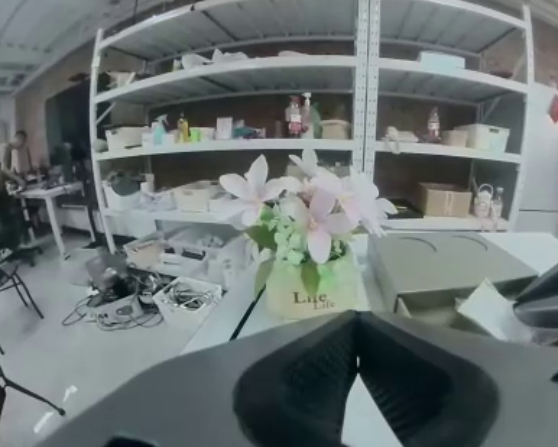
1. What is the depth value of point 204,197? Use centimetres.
137.9 cm
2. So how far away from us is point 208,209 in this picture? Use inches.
55.5 in
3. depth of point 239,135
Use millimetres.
1270 mm
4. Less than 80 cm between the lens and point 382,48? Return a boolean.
false
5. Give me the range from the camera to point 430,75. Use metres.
0.792 m
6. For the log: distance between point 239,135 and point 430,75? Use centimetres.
111.9 cm
